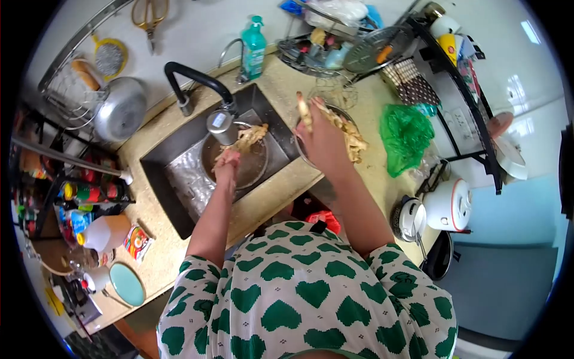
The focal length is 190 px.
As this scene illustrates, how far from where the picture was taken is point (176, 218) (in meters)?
1.20

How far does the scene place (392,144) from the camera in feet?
2.61

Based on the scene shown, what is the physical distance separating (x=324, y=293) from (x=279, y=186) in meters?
0.45

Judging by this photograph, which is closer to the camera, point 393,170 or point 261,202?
point 261,202

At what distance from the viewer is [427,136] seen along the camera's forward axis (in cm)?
70.7

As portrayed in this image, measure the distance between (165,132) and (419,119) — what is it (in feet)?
3.49

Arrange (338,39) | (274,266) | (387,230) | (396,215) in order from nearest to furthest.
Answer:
(274,266)
(387,230)
(338,39)
(396,215)

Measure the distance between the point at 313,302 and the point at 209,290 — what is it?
167 mm

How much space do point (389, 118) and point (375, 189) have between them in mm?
352

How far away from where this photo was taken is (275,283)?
0.733 ft

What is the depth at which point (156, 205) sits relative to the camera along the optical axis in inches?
20.00

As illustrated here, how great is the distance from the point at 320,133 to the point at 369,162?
0.50 m

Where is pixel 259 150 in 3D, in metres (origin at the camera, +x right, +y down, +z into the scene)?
(-0.138, -0.088, 0.774)

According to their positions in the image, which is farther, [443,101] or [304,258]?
[443,101]

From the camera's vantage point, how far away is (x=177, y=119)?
578 mm

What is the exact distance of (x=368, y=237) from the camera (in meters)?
0.35

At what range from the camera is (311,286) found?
220 millimetres

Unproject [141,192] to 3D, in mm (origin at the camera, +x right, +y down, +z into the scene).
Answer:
(-544, 77, 498)

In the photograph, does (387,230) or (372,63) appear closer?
(387,230)

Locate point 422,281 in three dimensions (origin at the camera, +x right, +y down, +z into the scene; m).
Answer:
(0.201, 0.170, 0.194)

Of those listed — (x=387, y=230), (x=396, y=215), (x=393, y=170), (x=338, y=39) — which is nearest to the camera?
(x=387, y=230)

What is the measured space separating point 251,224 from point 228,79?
1.864 feet

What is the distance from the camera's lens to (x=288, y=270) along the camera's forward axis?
0.25 meters
